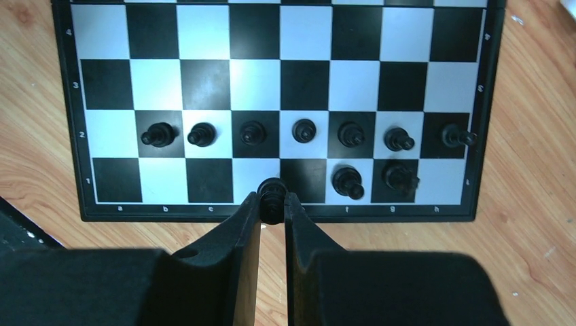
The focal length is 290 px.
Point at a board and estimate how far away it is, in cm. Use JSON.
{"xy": [380, 64], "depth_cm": 18.4}
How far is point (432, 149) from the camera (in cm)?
19.5
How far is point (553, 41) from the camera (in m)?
0.198
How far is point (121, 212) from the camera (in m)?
0.202
